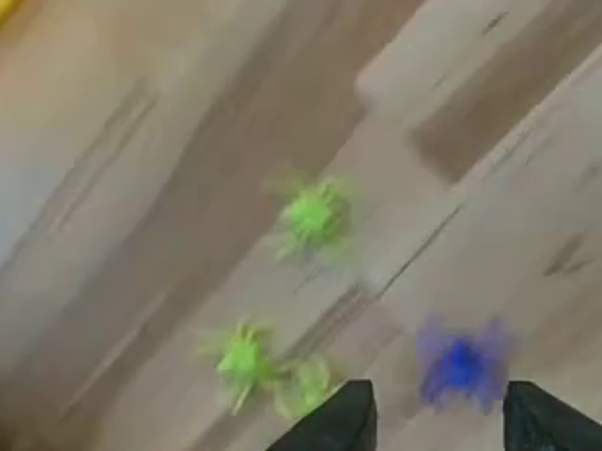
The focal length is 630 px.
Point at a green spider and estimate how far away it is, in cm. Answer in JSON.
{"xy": [317, 210], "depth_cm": 19.9}
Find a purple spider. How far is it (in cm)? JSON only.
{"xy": [465, 358], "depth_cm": 19.4}
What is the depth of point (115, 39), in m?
0.21
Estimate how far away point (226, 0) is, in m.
0.20
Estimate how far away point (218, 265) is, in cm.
21.2
